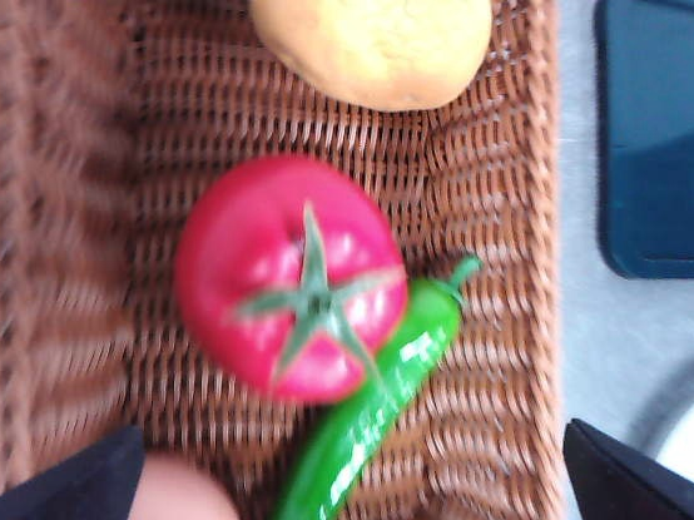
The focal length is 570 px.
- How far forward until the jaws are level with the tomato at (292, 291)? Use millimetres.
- 57 mm.
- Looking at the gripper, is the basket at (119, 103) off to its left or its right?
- Left.
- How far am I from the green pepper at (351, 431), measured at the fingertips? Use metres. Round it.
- 0.10 m.
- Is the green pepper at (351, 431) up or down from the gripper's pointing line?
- Down.
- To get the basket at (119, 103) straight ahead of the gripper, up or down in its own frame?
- Up.
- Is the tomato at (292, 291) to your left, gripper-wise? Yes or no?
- Yes.
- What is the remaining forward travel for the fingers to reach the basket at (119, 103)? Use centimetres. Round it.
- 13 cm.
